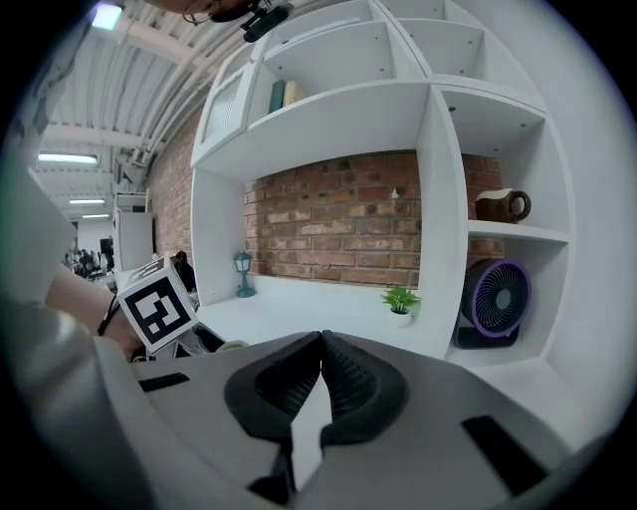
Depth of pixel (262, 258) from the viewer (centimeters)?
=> About 73.3 centimeters.
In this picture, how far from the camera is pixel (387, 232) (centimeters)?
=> About 50.3 centimeters.
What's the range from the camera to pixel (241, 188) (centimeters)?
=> About 63.0 centimeters.
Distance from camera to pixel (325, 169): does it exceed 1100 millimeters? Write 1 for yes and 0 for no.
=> 0
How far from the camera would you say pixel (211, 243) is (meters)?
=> About 0.517 meters.
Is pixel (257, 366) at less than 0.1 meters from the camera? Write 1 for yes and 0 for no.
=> 1
